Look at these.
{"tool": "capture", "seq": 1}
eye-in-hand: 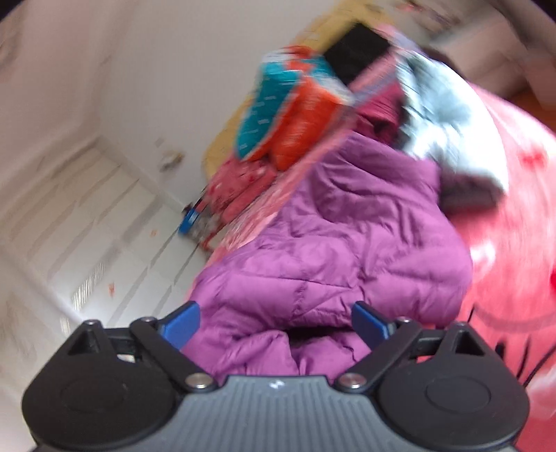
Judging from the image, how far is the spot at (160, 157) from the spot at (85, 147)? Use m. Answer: 0.99 m
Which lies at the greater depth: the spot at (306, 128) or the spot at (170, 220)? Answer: the spot at (170, 220)
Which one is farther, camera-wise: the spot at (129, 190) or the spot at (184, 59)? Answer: the spot at (129, 190)
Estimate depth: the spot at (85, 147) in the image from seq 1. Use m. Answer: 2.16 m
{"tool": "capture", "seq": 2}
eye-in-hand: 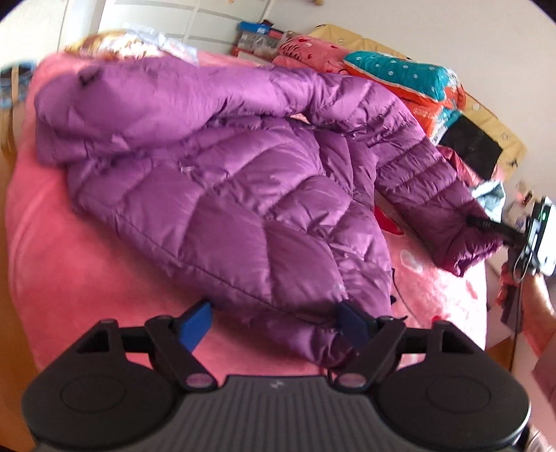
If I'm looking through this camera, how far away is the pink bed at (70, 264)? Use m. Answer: 0.14 m
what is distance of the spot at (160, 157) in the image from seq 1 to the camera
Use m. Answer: 2.30 m
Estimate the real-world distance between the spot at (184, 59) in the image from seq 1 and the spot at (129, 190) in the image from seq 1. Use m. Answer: 1.49 m
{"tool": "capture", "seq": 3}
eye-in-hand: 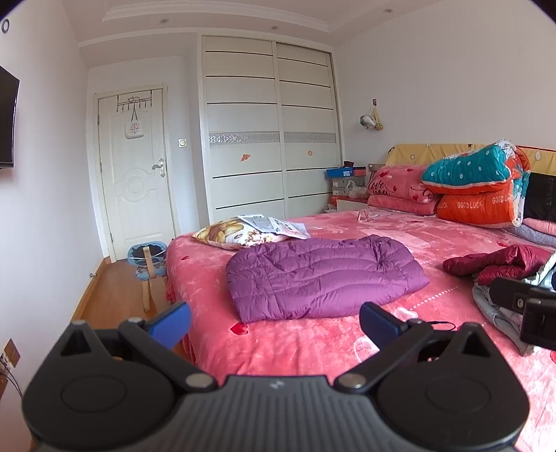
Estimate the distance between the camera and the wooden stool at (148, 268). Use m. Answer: 1.44 m
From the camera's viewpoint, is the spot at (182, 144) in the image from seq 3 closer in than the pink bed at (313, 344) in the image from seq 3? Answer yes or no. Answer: no
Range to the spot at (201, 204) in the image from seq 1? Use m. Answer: 2.45 m
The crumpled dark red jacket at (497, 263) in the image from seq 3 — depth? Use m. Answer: 0.49 m
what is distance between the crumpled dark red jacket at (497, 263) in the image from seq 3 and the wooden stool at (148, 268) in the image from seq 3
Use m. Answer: 1.65 m
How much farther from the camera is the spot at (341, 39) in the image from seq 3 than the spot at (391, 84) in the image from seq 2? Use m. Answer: 1.28 m
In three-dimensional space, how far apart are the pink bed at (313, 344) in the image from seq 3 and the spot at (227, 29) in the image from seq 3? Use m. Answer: 3.00 m
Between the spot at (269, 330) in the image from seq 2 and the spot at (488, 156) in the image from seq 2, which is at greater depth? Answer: the spot at (488, 156) in the image from seq 2
